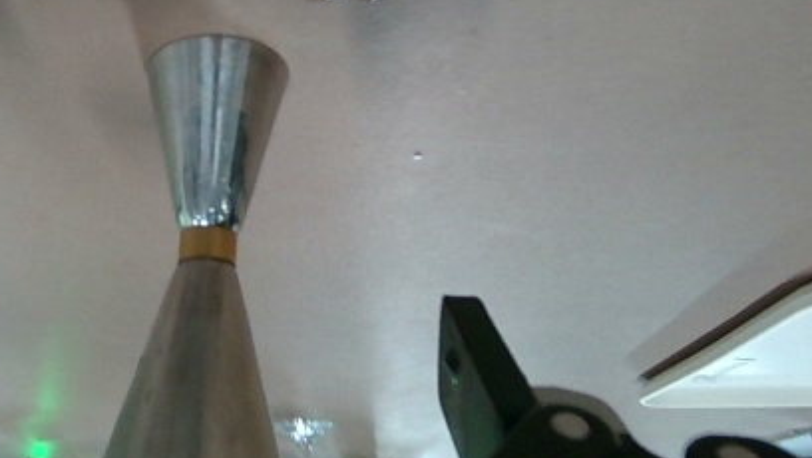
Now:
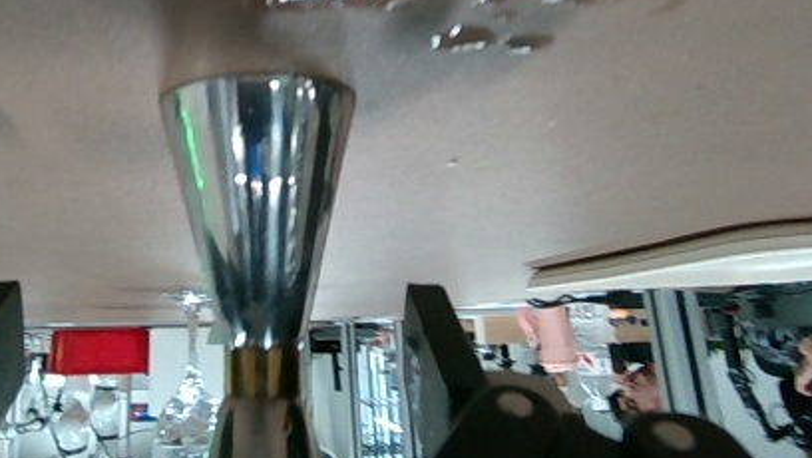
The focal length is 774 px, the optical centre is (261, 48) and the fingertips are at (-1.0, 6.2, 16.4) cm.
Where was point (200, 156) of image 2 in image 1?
[168, 109]
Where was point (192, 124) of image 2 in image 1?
[163, 86]
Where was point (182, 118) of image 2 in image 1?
[158, 85]
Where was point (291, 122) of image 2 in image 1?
[219, 59]
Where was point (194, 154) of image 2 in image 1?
[165, 110]
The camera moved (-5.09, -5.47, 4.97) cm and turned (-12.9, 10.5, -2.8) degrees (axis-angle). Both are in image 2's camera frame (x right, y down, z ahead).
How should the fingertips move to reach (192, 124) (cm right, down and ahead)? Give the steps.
Same point in image 1: (163, 86)
Lens distortion: small
Corrected for the turn = (163, 86) rotated by (12.9, -10.5, 2.8) degrees = (13, -101)
Disparity in y = -101 - 124 = -225 px
Pixels from centre = -101 - 48 = -149 px
Depth = (focal length * move down - pixels from centre * move ahead) / disparity = (774 * (-5.47) - (-149) * 4.97) / (-225) = (-4233.78 - (-740.53)) / (-225) = -3493.25 / (-225) = 15.5 cm
Right of the camera = (x - centre x) * depth / focal length = (192 - 261) * 15.5 / 774 = -1.4 cm
Down from the camera = (y - centre y) * depth / focal length = (124 - 48) * 15.5 / 774 = 1.5 cm
Offset = (right, down, depth) - fingertips = (-1.4, 1.5, 15.5) - (-1.0, 6.2, 16.4) = (-0.4, -4.7, -0.9) cm
Is that point where the fingertips would close? no
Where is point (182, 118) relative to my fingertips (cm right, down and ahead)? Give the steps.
Same point in image 1: (158, 85)
Lens distortion: small
Corrected for the turn = (158, 85) rotated by (12.9, -10.5, 2.8) degrees = (7, -102)
Disparity in y = -102 - 118 = -220 px
Pixels from centre = -102 - 48 = -150 px
Depth = (focal length * move down - pixels from centre * move ahead) / disparity = (774 * (-5.47) - (-150) * 4.97) / (-220) = (-4233.78 - (-745.5)) / (-220) = -3488.28 / (-220) = 15.9 cm
Right of the camera = (x - centre x) * depth / focal length = (182 - 261) * 15.9 / 774 = -1.6 cm
Down from the camera = (y - centre y) * depth / focal length = (118 - 48) * 15.9 / 774 = 1.4 cm
Offset = (right, down, depth) - fingertips = (-1.6, 1.4, 15.9) - (-1.0, 6.2, 16.4) = (-0.6, -4.8, -0.5) cm
Is that point where the fingertips would close? no
